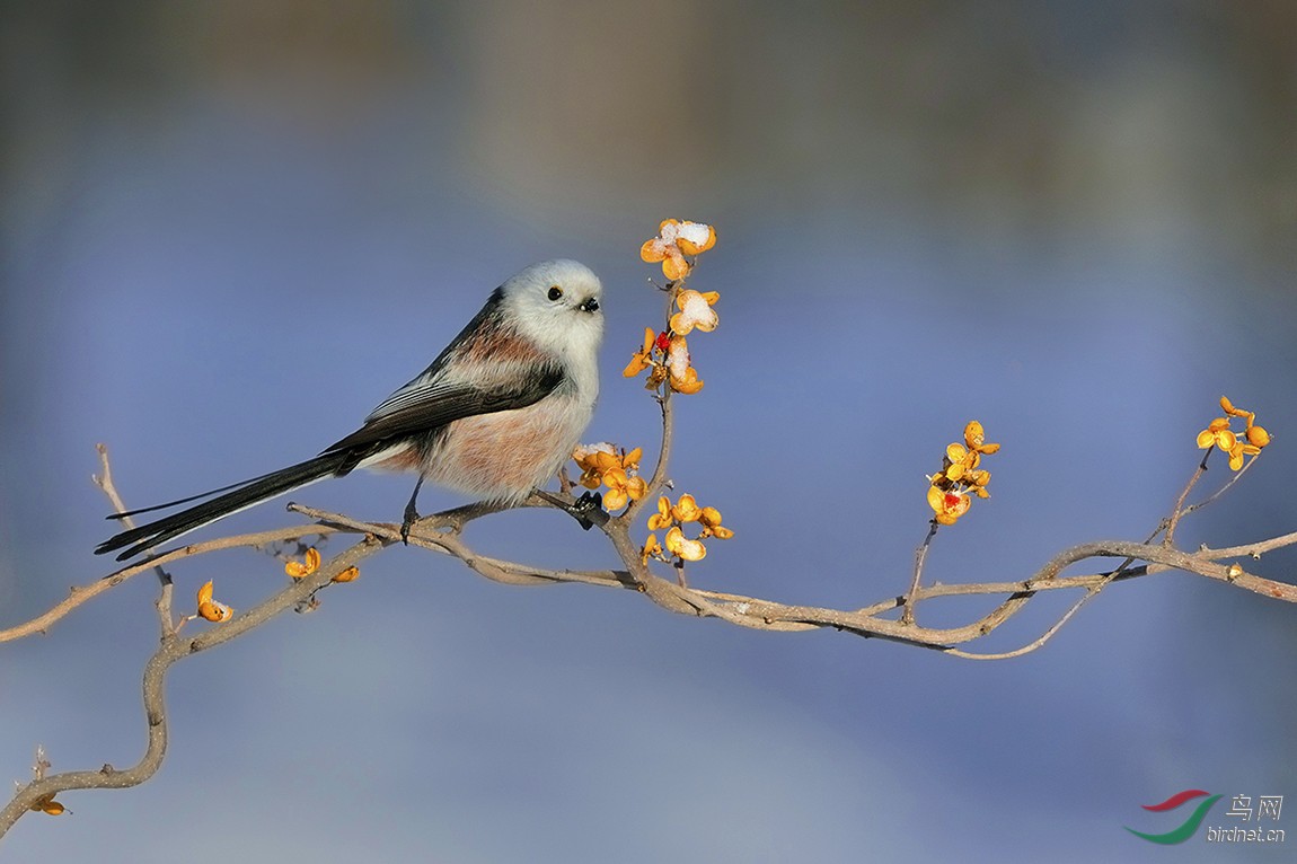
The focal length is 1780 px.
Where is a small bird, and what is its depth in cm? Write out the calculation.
Position in the image: (457, 412)
Edges: (95, 552), (601, 337)
Size in pixels = √((601 - 95)² + (552 - 337)²) = 550 px
Real size ≈ 13.3 cm
Distance = focal length · real size / size in pixels = 1780 · 13.3 / 550 = 43.0 cm
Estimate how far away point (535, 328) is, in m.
0.436
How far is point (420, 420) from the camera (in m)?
0.421
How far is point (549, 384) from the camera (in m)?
0.434
